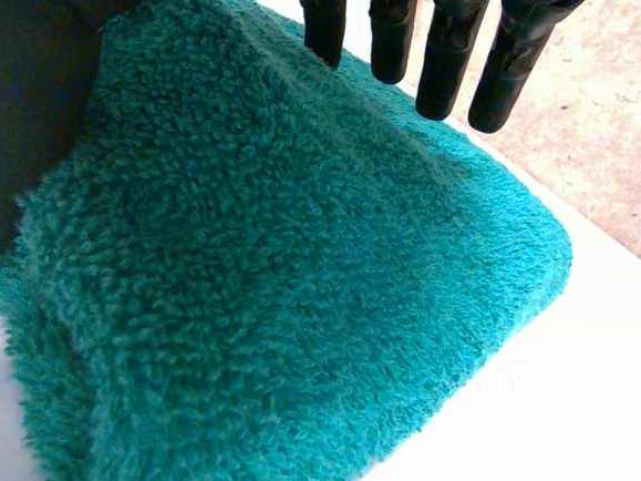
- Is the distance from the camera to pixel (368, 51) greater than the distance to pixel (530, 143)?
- yep
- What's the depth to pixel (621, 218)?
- The camera is 56.0 centimeters from pixel (621, 218).
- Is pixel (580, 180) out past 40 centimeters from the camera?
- yep
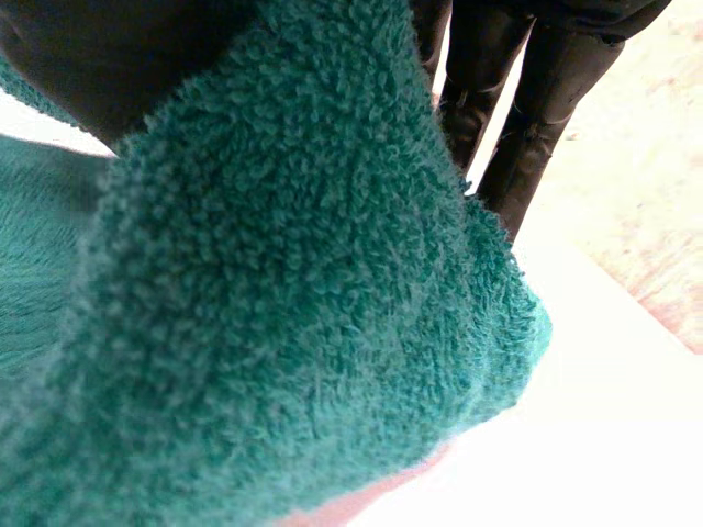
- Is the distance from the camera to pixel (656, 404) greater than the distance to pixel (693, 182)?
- nope
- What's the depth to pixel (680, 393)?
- The camera is 35.9 centimeters from pixel (680, 393).
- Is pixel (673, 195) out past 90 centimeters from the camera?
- nope
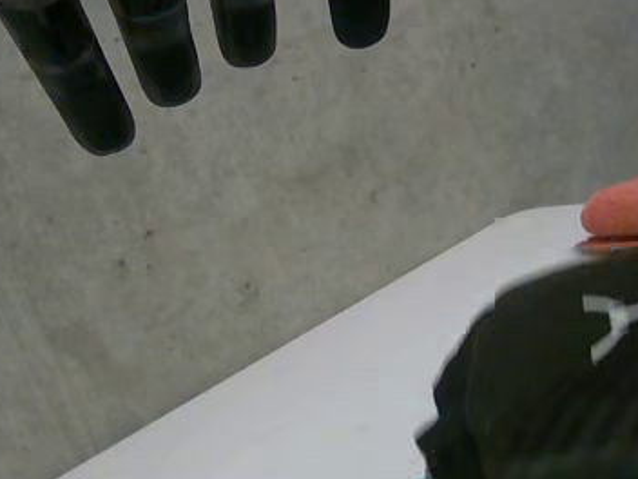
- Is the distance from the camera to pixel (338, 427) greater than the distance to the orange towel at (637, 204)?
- nope
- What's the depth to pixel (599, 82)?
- The camera is 113.5 centimeters from pixel (599, 82).
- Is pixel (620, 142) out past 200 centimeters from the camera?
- nope
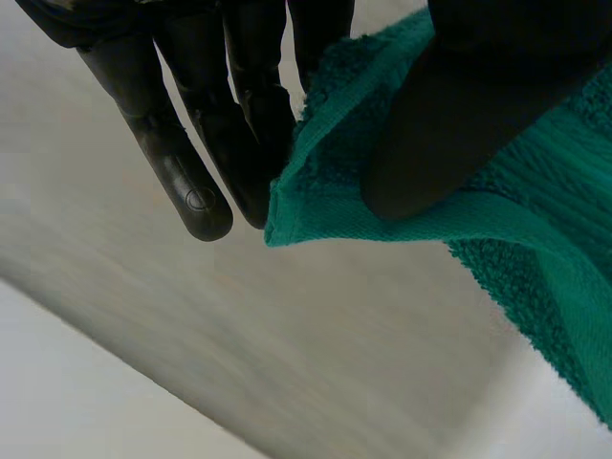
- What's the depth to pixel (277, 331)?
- The camera is 55.2 centimeters from pixel (277, 331).
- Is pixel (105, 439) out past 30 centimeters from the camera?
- yep
